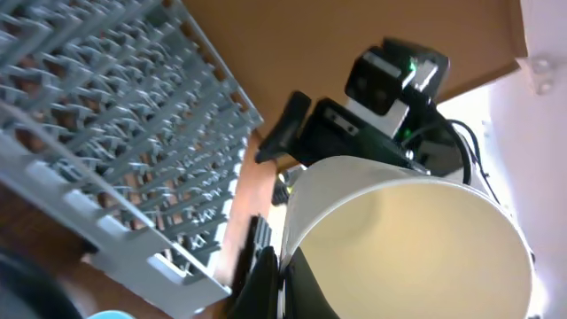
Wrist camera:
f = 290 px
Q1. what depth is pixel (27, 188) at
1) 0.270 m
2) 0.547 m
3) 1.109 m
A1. 1) 0.270 m

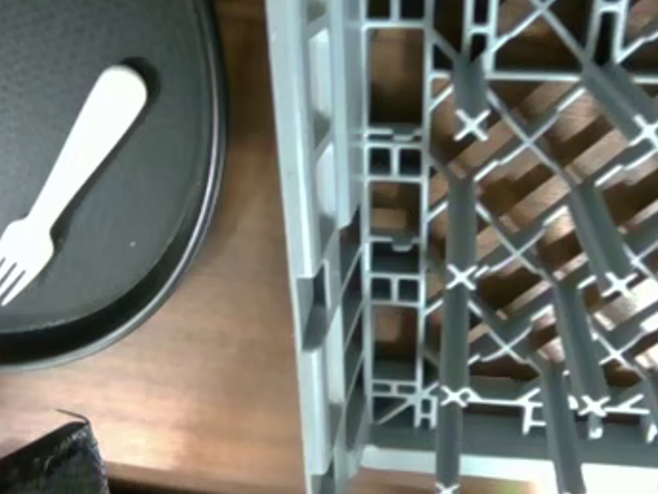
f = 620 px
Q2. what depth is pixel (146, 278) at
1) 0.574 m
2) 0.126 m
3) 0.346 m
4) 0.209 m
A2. 3) 0.346 m

